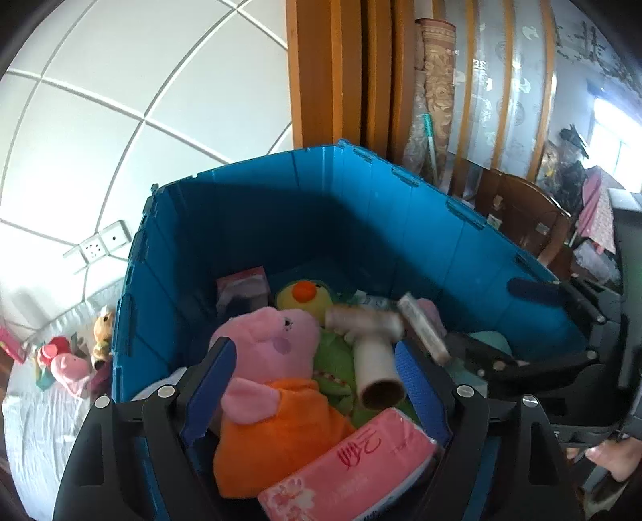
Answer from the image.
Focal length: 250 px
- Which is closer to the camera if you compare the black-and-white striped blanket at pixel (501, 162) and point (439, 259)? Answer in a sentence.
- This image doesn't seem to have a black-and-white striped blanket in it.
- depth of the blue bin at pixel (341, 225)
Answer in a sentence.
- The blue bin at pixel (341, 225) is at a depth of 55.8 centimeters.
- Point to the pink tissue pack.
- (353, 469)
- how far between point (389, 241) and the pink pig plush at pixel (265, 341)
Answer in a sentence.
- Going straight from point (389, 241) to the pink pig plush at pixel (265, 341) covers 29.6 centimeters.
